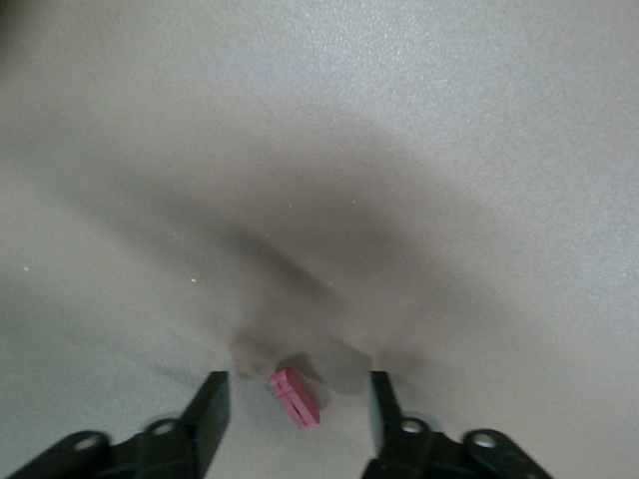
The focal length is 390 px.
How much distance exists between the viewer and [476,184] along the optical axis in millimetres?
132

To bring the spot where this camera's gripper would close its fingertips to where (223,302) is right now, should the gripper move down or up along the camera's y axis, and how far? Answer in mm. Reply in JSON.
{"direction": "up", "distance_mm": 39}

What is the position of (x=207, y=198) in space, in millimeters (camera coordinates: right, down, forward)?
(-41, -16, 137)

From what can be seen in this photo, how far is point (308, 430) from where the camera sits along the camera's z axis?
0.167m

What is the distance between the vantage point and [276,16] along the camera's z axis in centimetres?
11.9

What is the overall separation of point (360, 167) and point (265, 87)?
0.134ft

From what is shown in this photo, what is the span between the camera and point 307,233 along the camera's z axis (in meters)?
0.140

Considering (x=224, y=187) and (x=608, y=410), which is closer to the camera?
(x=224, y=187)

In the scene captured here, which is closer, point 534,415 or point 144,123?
point 144,123

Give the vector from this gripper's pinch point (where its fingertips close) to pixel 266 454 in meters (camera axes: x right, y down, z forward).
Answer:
(-0.015, 0.032, 0.007)

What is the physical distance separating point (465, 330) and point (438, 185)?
5.8 centimetres

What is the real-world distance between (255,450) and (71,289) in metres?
0.103

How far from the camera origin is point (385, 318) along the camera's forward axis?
0.488 feet

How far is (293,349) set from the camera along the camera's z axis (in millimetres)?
155

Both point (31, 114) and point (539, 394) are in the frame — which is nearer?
point (31, 114)

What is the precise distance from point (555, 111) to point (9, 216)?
7.67 inches

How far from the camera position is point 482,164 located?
5.12 inches

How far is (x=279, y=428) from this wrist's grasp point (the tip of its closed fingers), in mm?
20

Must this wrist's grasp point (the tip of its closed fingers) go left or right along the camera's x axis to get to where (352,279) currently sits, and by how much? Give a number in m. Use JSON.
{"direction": "right", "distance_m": 0.022}

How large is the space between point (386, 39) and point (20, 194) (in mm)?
139

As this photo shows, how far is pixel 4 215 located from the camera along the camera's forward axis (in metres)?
0.142

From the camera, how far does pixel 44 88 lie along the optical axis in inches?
5.01

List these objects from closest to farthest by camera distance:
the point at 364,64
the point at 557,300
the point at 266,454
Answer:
1. the point at 364,64
2. the point at 557,300
3. the point at 266,454

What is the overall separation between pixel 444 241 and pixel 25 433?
0.201m

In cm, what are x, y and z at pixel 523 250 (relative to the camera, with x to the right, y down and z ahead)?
(7.2, 0.3, 13.9)

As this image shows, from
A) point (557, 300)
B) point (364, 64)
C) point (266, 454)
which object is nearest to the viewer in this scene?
point (364, 64)

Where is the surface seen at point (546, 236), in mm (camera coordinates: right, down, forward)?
(80, -3, 137)
